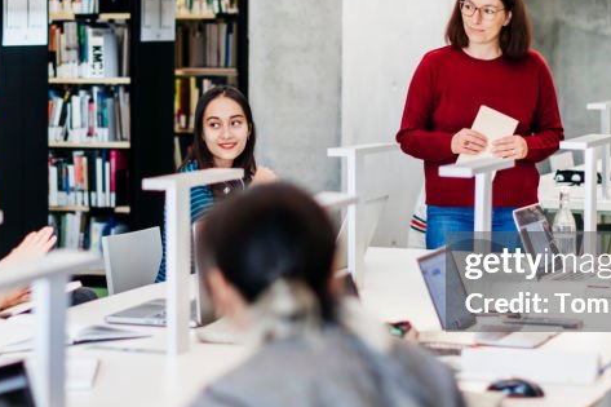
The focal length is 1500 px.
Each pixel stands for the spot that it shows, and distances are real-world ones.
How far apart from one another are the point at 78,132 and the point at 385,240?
1.83 meters

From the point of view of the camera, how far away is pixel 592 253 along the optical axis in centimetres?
487

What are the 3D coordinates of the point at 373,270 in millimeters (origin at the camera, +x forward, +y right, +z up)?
(4998, 228, -223)

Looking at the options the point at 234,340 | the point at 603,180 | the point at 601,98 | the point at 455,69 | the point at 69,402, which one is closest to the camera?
the point at 69,402

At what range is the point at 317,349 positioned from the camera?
2.05 meters

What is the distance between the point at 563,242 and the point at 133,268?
4.32 feet

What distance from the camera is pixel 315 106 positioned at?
7.41 metres

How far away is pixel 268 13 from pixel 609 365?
14.0ft

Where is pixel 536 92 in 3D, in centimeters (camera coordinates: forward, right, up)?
(523, 81, 39)

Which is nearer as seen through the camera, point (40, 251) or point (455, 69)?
point (40, 251)

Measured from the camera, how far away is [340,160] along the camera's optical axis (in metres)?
7.46

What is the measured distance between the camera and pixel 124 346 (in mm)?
3650

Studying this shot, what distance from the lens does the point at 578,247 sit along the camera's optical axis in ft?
15.7

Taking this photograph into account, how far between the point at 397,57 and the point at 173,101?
1255 millimetres

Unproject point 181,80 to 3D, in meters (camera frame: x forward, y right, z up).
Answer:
(9.14, -0.76, 0.75)

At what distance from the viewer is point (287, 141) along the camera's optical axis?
749 centimetres

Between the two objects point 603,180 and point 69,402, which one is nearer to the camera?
point 69,402

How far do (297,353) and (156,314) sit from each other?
1.99 meters

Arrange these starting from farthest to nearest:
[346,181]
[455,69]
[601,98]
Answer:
1. [601,98]
2. [455,69]
3. [346,181]

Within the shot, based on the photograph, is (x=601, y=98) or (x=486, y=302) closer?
(x=486, y=302)

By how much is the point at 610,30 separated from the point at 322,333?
9225 millimetres

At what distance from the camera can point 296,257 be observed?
82.4 inches

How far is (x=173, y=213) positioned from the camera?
341 centimetres
